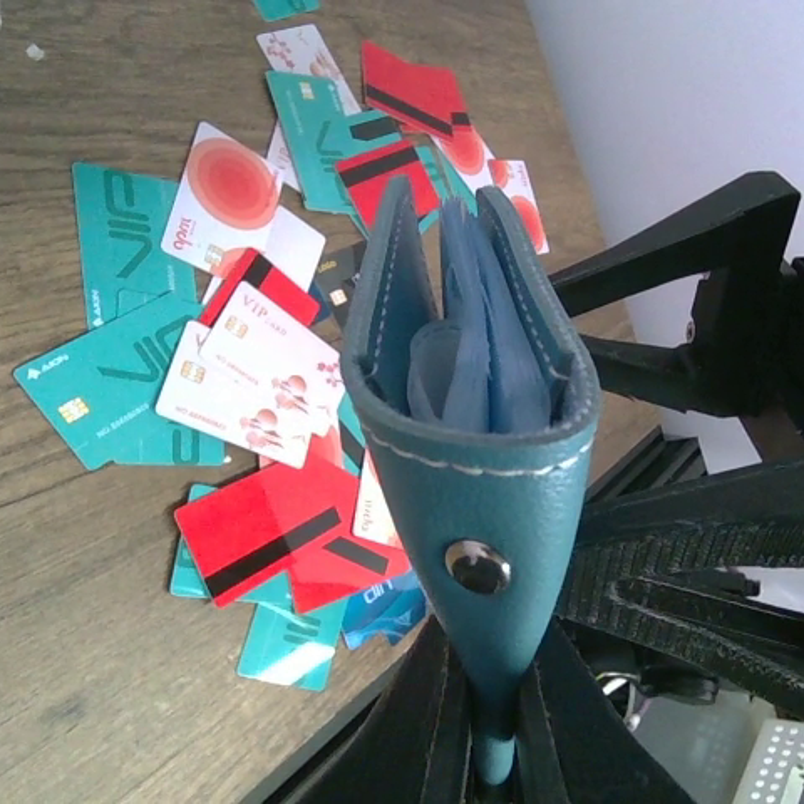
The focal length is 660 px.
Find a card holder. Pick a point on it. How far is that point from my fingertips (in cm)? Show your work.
Where the fingertips would meet: pixel (493, 646), depth ~ 9.5 cm
Card holder: pixel (484, 478), depth ~ 5.8 cm
Ahead = object depth - fingertip depth = 5.8 - 9.5 = -3.7 cm
Right of the fingertips ~ -0.1 cm
Down from the fingertips ~ -2.9 cm
Total distance = sqrt(ahead**2 + right**2 + down**2) = sqrt((-3.7)**2 + (-0.1)**2 + (-2.9)**2) = 4.7 cm
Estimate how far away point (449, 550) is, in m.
0.06
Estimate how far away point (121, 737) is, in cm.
28.8
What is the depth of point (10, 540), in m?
0.27
